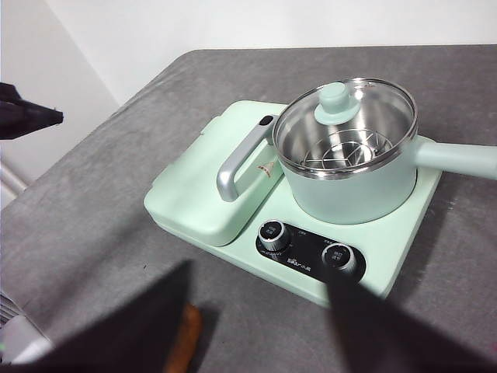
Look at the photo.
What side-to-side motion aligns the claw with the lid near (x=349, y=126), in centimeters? 10.6 to the right
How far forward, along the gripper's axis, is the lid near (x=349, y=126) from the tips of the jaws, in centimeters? 28.5
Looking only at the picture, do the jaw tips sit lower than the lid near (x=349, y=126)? yes
